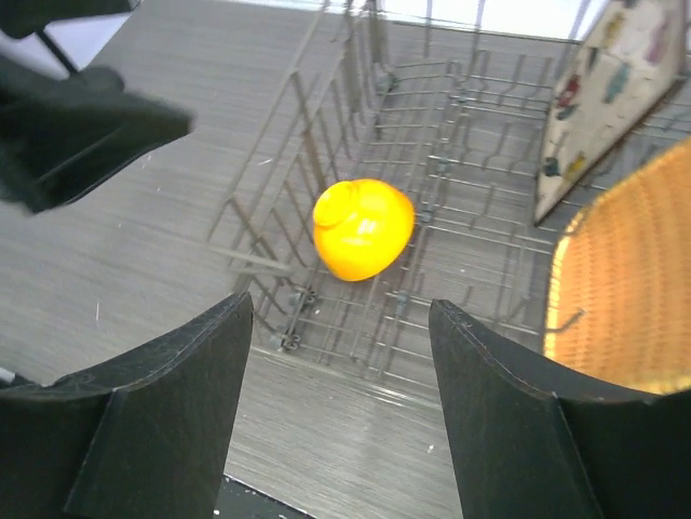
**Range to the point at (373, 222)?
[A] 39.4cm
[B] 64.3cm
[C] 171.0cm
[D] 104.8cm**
A

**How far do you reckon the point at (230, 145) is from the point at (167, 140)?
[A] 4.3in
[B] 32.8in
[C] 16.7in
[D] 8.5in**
C

